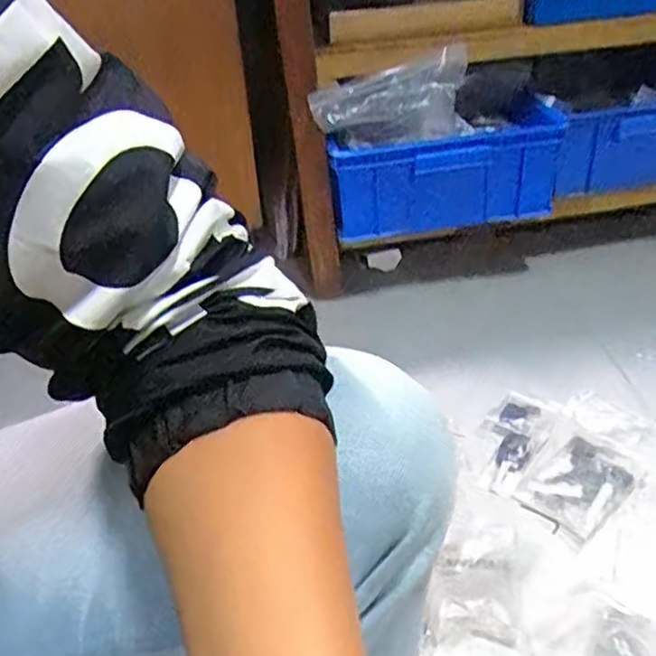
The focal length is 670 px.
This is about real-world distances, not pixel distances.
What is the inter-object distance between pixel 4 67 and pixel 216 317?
10.2cm

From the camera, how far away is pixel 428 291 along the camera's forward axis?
46.36 inches

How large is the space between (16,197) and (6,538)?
0.179m

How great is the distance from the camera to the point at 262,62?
0.951 metres

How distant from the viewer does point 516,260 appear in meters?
1.125

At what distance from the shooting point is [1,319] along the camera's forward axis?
0.714 ft

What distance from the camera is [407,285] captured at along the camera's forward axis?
1.181 metres

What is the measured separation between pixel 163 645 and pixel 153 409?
0.124m

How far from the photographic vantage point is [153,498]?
0.739ft

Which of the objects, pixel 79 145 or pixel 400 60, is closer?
pixel 79 145

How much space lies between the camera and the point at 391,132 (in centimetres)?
90.3

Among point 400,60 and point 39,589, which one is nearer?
point 39,589

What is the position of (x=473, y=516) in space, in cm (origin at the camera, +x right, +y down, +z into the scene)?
(16.4, 21.2, 75.1)

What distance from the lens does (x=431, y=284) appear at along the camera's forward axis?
117.1cm

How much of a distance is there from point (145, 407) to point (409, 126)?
29.86 inches

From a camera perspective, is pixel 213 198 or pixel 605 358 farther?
pixel 605 358

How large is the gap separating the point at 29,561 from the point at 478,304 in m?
0.968

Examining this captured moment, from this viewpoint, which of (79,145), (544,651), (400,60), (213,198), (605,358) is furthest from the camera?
(605,358)

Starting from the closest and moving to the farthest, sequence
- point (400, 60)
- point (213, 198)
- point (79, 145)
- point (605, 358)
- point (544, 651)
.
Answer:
point (79, 145), point (213, 198), point (544, 651), point (400, 60), point (605, 358)

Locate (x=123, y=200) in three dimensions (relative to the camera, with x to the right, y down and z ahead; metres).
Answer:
(-0.069, -0.043, 0.225)

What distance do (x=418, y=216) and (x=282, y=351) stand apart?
78.5cm

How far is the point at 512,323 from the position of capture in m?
1.137

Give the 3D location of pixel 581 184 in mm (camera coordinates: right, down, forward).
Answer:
(418, -236, 1099)
